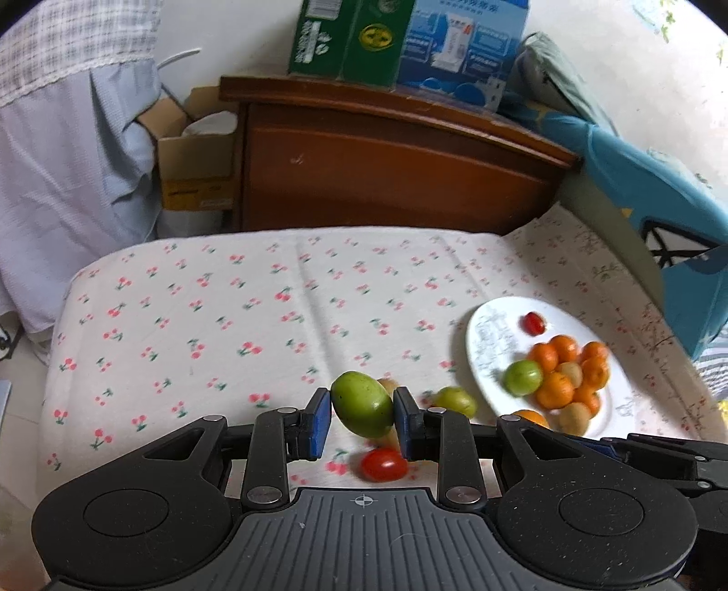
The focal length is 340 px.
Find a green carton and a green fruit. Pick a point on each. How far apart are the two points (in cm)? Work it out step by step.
Green carton: pixel (345, 40), depth: about 26.0 cm
Green fruit: pixel (362, 403), depth: about 13.9 cm
Offset across the image: about 31.4 cm
Depth offset = 26.0 - 13.9 = 12.1 cm
Total distance = sqrt(offset across the image^2 + depth offset^2) = sqrt(31.4^2 + 12.1^2) = 33.7 cm
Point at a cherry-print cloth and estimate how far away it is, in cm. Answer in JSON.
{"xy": [170, 333], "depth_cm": 23.5}
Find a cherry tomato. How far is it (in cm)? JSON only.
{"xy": [382, 464], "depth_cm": 18.5}
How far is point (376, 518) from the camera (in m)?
0.054
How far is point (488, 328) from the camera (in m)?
0.304
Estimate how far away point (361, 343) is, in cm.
27.2
